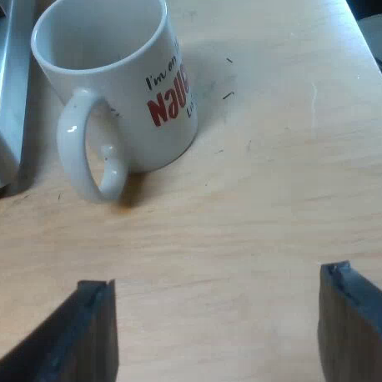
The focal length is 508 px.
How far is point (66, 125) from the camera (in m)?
0.277
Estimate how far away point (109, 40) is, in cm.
34.4
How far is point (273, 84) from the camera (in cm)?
37.7
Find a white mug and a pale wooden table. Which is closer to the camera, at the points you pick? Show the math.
White mug: pixel (118, 86), depth ≈ 28.5 cm
Pale wooden table: pixel (281, 195), depth ≈ 32.2 cm
Compare the depths: 28.5 < 32.2
Answer: white mug
